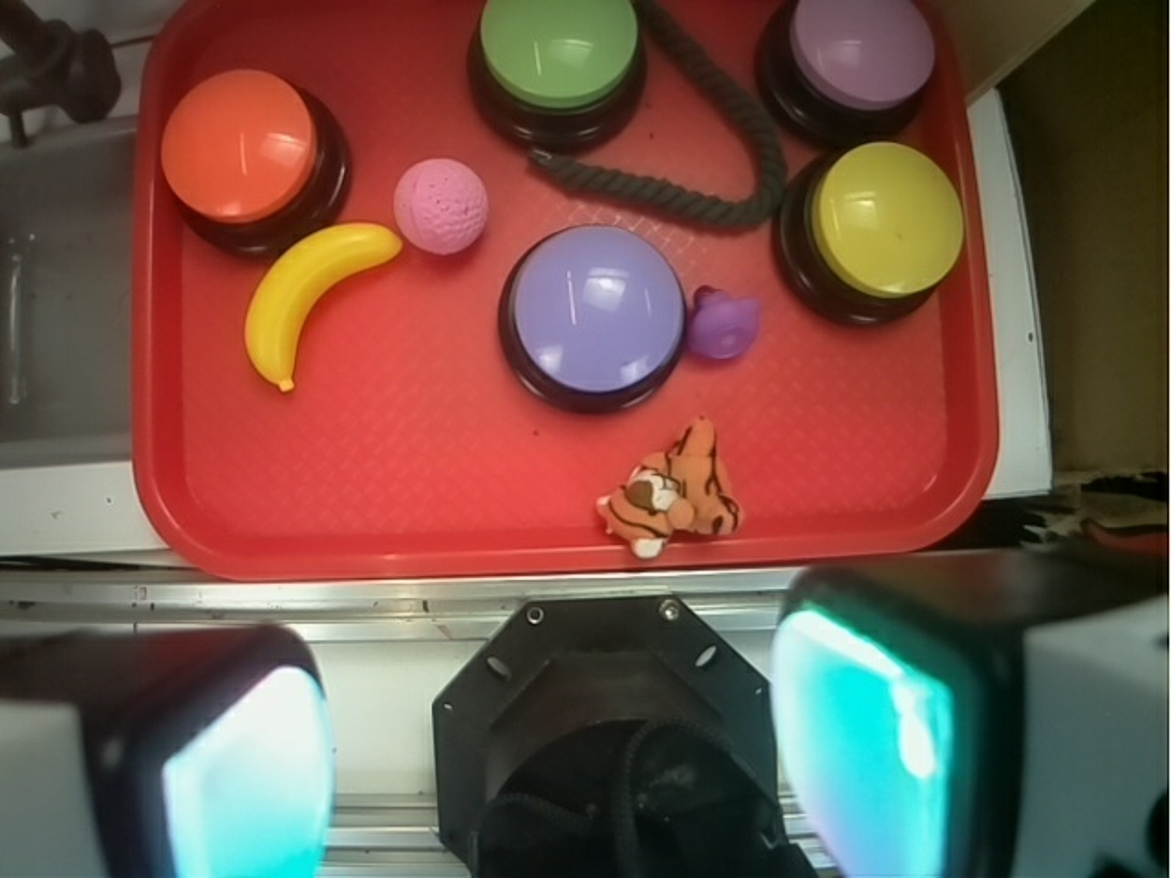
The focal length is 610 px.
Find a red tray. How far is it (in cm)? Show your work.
Location: (182, 531)
Opposite edges: (134, 290), (987, 290)
Size in the image = 987 - 134 = 853 px
Physical size: about 40.7 cm
Distance from the camera = focal length * physical size / size in the image = 610 * 40.7 / 853 = 29.1 cm
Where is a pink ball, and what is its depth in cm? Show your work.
Location: (440, 205)
Opposite edges: (392, 207), (487, 207)
Size in the image = 487 - 392 = 95 px
Physical size: about 4.2 cm
Distance from the camera = focal length * physical size / size in the image = 610 * 4.2 / 95 = 27.0 cm
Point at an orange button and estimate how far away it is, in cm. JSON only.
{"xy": [236, 147], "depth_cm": 25.6}
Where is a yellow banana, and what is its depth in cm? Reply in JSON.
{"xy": [311, 291], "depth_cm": 27.3}
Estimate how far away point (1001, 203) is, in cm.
29.7
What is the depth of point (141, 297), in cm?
27.4
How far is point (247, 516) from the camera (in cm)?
28.4
